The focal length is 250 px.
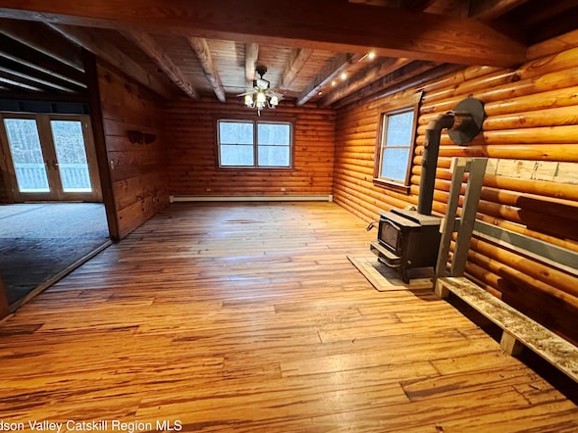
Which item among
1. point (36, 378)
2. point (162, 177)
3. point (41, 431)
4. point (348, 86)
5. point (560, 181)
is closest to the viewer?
point (41, 431)

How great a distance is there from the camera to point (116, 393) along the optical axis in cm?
139

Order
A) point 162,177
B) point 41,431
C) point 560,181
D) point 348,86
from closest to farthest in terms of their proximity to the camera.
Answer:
point 41,431
point 560,181
point 348,86
point 162,177

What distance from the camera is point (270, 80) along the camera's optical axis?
4493mm

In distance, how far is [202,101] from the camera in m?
5.95

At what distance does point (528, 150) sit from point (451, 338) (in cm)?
163

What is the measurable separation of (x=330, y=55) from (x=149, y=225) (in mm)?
4036

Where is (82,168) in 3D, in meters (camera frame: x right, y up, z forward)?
(-5.32, 1.26, 6.42)

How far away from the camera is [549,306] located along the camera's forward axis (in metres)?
1.85

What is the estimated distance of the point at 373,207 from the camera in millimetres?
4697

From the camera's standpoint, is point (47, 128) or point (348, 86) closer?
point (348, 86)

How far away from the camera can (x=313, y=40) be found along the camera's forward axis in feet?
5.80

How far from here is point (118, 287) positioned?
2.45 m

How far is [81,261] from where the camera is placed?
2939 millimetres

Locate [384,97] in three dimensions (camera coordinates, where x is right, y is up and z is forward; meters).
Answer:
(1.66, 2.08, 4.23)

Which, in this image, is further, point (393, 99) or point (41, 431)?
point (393, 99)

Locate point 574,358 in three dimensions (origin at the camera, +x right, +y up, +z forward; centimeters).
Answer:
(166, -82, 143)

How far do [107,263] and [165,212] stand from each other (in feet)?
8.72

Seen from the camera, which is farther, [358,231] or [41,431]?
[358,231]

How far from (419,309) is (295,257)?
150 cm

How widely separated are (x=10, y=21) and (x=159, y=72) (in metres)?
2.03

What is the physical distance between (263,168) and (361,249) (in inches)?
155

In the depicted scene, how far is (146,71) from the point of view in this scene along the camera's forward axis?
4.23m
